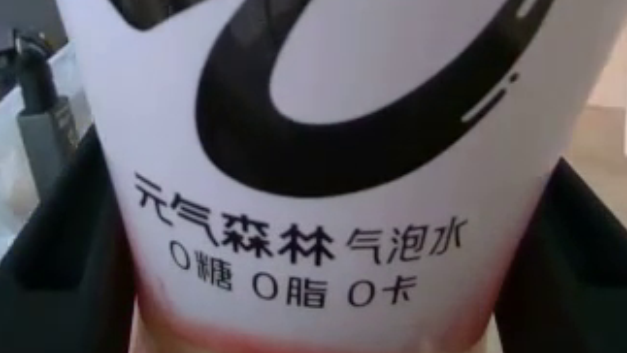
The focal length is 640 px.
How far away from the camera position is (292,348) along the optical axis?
8.2 cm

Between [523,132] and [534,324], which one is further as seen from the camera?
[534,324]

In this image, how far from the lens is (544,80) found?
2.48 inches

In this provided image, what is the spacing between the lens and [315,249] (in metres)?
0.07

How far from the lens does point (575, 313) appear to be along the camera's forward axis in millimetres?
81

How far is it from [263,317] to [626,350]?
0.04 metres

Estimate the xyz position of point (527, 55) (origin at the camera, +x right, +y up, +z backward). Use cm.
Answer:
(1.9, 1.1, -5.9)

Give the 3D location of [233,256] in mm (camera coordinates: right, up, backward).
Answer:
(-9, -9, -73)

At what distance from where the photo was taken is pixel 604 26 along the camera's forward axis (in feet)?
0.21

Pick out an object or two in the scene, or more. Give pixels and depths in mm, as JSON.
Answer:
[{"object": "bottle", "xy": [360, 64], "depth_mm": 56}]

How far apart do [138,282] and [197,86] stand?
0.04 metres

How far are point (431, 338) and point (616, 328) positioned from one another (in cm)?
2.1

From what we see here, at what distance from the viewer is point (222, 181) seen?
0.07 metres

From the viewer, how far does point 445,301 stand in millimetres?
82

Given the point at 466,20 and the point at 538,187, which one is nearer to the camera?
the point at 466,20

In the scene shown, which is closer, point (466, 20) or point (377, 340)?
point (466, 20)

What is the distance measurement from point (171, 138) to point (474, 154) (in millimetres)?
31

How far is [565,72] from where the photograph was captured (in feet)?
0.21
